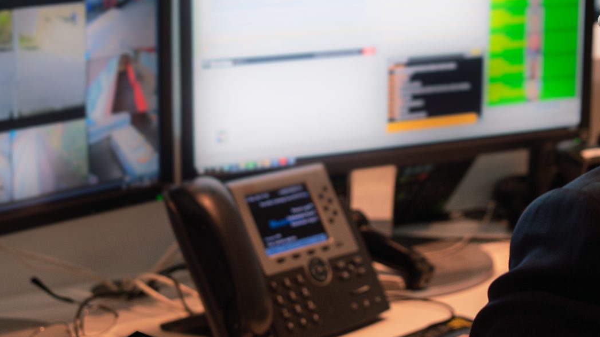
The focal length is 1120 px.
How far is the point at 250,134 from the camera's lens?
4.99ft

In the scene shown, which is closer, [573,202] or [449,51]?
[573,202]

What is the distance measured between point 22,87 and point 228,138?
12.6 inches

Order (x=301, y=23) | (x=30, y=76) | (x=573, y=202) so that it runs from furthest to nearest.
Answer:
(x=301, y=23) → (x=30, y=76) → (x=573, y=202)

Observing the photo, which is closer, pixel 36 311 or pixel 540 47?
pixel 36 311

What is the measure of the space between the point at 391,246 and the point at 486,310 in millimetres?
773

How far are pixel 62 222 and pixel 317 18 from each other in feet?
1.44

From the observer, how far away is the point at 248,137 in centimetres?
152

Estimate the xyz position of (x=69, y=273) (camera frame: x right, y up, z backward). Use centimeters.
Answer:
(-33, -15, -157)

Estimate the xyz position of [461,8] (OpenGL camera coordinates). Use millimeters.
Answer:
(236, 234, -1643)

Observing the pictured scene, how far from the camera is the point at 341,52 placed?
5.10ft

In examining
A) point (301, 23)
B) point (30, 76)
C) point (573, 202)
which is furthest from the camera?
point (301, 23)

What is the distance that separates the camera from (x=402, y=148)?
164 centimetres

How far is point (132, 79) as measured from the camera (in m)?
1.39

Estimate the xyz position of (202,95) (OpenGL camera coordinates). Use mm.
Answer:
(-129, 96, -1471)

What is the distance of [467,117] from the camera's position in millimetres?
1698

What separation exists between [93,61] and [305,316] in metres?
0.41

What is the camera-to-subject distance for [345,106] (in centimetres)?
159

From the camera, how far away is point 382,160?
63.7 inches

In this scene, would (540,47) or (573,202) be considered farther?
(540,47)

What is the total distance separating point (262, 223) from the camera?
1417 millimetres

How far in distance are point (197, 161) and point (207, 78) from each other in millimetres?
111

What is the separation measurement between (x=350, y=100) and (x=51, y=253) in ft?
1.55
